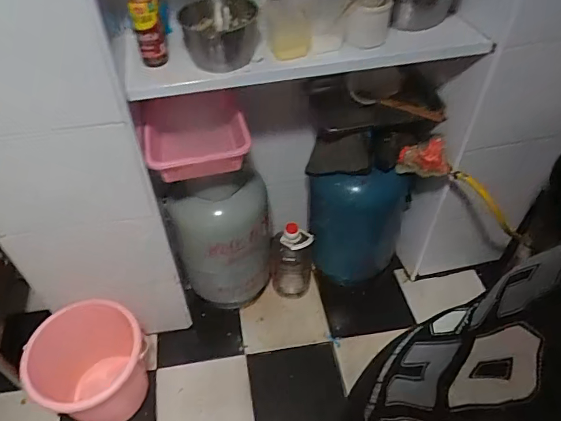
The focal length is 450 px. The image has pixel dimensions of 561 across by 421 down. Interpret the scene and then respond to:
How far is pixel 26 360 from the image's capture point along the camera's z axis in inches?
57.56

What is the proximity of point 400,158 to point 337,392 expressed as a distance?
2.419 ft

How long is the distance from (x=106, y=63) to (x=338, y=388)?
1.137 metres

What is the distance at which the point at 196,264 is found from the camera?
4.554ft

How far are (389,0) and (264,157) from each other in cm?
55.7

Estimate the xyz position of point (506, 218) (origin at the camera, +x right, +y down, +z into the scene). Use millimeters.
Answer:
(729, 27, 1489)

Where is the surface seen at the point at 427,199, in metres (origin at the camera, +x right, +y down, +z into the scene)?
(0.489, -0.036, 1.522)

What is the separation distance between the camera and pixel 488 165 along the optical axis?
131.1 cm

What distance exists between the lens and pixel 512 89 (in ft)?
3.778

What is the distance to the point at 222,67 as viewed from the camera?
3.196ft

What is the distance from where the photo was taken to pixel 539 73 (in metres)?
1.163

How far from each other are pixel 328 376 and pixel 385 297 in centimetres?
41.9

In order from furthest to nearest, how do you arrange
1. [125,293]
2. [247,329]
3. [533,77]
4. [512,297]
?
[247,329], [125,293], [533,77], [512,297]

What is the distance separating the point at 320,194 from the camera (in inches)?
54.77

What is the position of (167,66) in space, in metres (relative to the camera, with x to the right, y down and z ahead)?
(-0.246, -0.314, 0.958)

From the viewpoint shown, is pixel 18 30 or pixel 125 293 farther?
pixel 125 293

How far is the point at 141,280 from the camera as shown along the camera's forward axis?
4.430ft

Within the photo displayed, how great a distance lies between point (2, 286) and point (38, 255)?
0.747ft

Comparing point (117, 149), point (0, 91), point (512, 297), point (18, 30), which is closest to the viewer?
point (512, 297)

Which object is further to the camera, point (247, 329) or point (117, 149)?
point (247, 329)

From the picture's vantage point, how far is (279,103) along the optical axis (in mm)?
1131

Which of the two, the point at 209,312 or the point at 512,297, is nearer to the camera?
the point at 512,297

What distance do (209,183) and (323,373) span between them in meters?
0.708
